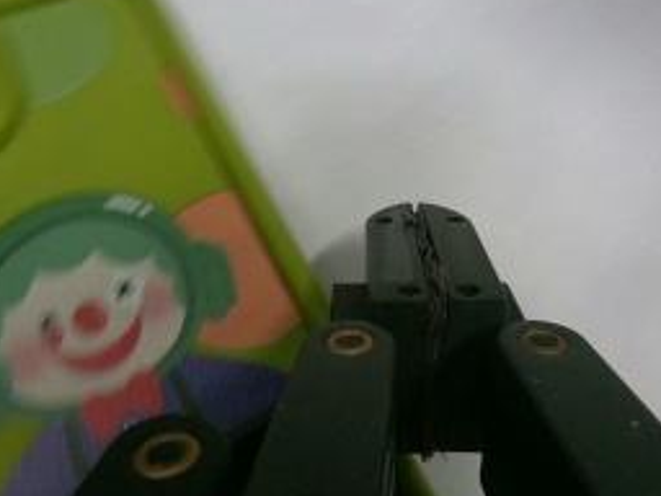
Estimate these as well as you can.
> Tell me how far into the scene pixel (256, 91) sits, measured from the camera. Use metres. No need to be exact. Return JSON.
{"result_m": 0.13}
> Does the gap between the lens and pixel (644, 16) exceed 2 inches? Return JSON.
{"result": true}
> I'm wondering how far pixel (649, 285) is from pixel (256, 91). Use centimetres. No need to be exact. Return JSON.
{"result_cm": 10}
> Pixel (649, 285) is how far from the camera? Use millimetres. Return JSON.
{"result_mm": 115}
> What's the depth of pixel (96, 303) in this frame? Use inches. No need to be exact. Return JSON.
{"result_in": 4}
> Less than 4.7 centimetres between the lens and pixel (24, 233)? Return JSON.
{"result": false}
